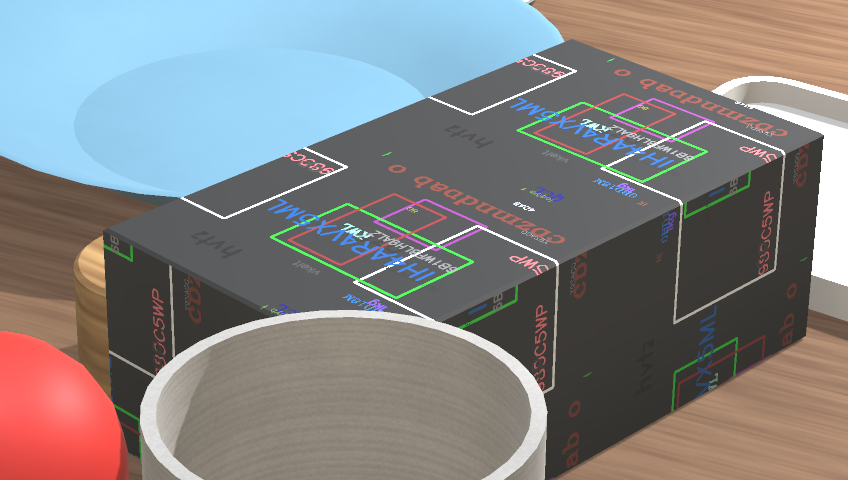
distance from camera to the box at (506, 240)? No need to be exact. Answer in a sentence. By my estimate, the box at (506, 240) is 60 cm from the camera.
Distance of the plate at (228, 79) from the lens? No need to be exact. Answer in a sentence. From the lens, the plate at (228, 79) is about 82 cm away.
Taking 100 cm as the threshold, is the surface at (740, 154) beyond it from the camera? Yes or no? No.
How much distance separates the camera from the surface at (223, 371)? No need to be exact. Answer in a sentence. Along the camera's viewing axis, the surface at (223, 371) is 52 cm out.
